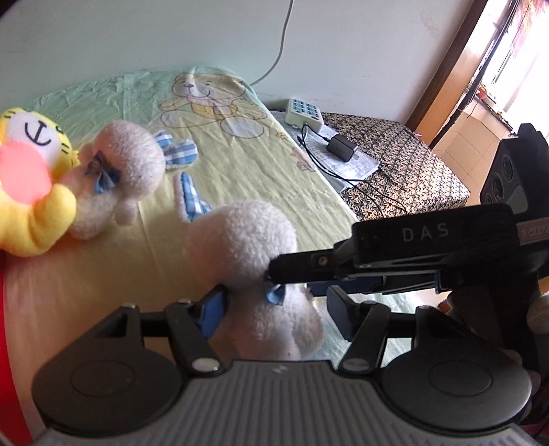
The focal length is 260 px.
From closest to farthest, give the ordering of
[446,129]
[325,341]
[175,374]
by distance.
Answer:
[175,374]
[325,341]
[446,129]

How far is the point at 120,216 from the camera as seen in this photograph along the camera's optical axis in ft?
0.622

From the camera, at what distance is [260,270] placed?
0.138 m

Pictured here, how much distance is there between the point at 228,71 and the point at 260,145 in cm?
29.5

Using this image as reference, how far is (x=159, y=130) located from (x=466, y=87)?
4.768 ft

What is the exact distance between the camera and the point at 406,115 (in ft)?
3.311

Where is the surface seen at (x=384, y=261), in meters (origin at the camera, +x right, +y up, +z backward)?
(0.041, -0.013, -0.097)

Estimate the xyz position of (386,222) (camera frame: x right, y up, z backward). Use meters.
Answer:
(0.041, 0.003, -0.096)

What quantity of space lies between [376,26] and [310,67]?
0.902 ft

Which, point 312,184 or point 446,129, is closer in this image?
point 312,184

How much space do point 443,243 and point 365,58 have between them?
825 millimetres

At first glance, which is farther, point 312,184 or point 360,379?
point 312,184

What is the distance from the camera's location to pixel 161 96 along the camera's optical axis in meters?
0.356

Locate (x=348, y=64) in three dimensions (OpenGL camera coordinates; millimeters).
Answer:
(204, 513, -663)

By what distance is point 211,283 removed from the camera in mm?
139

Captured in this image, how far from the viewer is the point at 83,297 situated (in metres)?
0.149

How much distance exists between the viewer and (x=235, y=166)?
290 millimetres

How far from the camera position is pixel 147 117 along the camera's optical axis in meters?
0.310

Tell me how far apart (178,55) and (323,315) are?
1.854 feet

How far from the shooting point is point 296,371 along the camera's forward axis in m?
0.058

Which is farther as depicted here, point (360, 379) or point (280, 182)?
point (280, 182)

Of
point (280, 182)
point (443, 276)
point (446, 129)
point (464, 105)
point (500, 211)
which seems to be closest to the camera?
point (500, 211)

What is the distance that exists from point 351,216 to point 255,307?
0.191 metres
